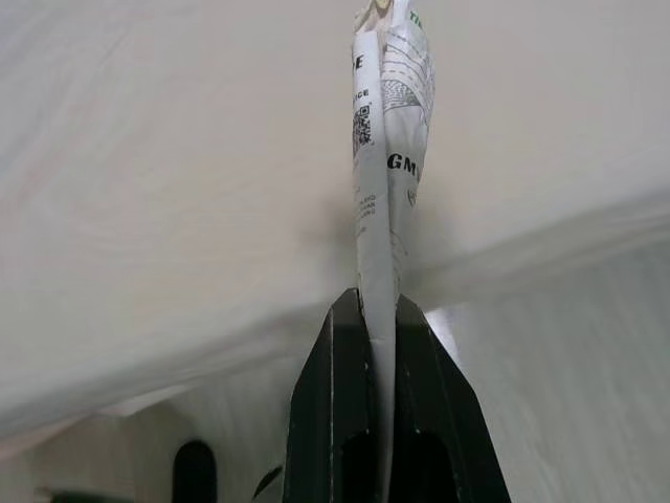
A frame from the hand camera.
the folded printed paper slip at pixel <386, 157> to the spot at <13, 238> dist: 11.8in
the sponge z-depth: not found
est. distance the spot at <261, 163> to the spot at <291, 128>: 1.1in
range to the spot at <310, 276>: 10.0in
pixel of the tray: no tray in this image
